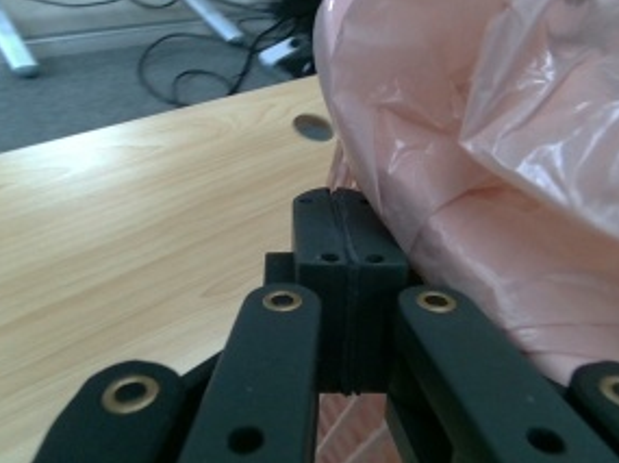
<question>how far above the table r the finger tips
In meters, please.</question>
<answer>0.236</answer>
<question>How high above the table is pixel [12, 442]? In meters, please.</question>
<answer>0.000</answer>
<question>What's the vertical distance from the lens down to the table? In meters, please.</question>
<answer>0.311</answer>
